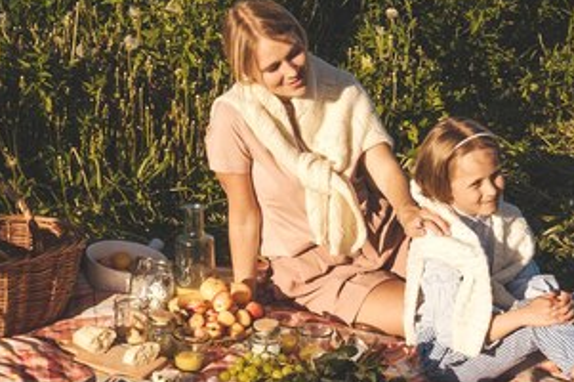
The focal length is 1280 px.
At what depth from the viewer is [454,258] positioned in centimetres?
491

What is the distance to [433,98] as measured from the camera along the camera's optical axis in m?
6.81

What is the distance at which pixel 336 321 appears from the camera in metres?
5.70

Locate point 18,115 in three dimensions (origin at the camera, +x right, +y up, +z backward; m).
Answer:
(-1.36, 0.38, -6.49)

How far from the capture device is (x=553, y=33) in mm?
8388

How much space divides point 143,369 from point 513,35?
158 inches

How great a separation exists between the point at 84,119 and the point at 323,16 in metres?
2.08

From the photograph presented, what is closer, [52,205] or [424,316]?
[424,316]

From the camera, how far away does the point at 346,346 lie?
4.91 meters

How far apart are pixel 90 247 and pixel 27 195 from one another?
1.80 feet

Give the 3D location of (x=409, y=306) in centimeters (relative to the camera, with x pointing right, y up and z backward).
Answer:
(49, -47, -517)

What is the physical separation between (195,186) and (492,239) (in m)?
2.10

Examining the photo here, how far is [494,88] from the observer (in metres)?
7.82

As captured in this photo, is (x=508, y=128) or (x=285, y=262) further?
(x=508, y=128)

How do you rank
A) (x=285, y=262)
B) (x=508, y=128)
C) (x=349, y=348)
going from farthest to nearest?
(x=508, y=128) > (x=285, y=262) > (x=349, y=348)

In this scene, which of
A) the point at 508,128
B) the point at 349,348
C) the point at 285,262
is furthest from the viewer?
the point at 508,128

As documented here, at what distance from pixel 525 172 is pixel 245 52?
2.20 meters

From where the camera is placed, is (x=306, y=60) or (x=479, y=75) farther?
(x=479, y=75)

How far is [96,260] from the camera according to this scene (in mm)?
5967

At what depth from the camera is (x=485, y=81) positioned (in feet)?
25.7

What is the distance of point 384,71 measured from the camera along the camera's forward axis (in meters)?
7.01

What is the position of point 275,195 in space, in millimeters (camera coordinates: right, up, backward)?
(-51, -22, -5713)

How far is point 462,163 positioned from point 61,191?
235cm
